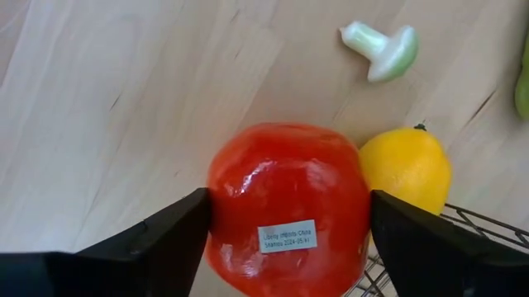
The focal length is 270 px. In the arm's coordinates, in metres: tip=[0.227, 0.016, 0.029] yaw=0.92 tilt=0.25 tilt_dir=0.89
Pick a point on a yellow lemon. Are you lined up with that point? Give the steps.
Yellow lemon: at (405, 168)
Going straight down, the gripper lands at: (291, 197)
Offset right in the image ≈ 0.064 m
Offset up in the image ≈ 0.001 m
Image right, in the arm's axes = (cos(yaw), sin(yaw)) = (cos(0.92), sin(0.92)) = (0.606, 0.796)
Image up, in the arm's axes = (-sin(yaw), cos(yaw)) = (-0.796, 0.606)
Move = offset right × image right + offset up × image up = 0.064 × (0.606, 0.796) + 0.001 × (-0.796, 0.606) = (0.038, 0.052) m
New position = tip + move = (0.227, 0.016) + (0.038, 0.052) = (0.265, 0.068) m
Distance to move = √(0.038² + 0.052²) = 0.064 m
Lined up (within 0.02 m)? 0.064 ≥ 0.02, so no
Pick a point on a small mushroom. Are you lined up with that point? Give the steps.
Small mushroom: at (380, 50)
Going straight down, the gripper lands at: (291, 197)
Offset right in the image ≈ 0.056 m
Offset up in the image ≈ 0.057 m
Image right, in the arm's axes = (cos(yaw), sin(yaw)) = (cos(0.92), sin(0.92)) = (0.606, 0.796)
Image up, in the arm's axes = (-sin(yaw), cos(yaw)) = (-0.796, 0.606)
Move = offset right × image right + offset up × image up = 0.056 × (0.606, 0.796) + 0.057 × (-0.796, 0.606) = (-0.011, 0.079) m
New position = tip + move = (0.227, 0.016) + (-0.011, 0.079) = (0.216, 0.095) m
Distance to move = √((-0.011)² + 0.079²) = 0.080 m
Lined up (within 0.02 m)? 0.080 ≥ 0.02, so no
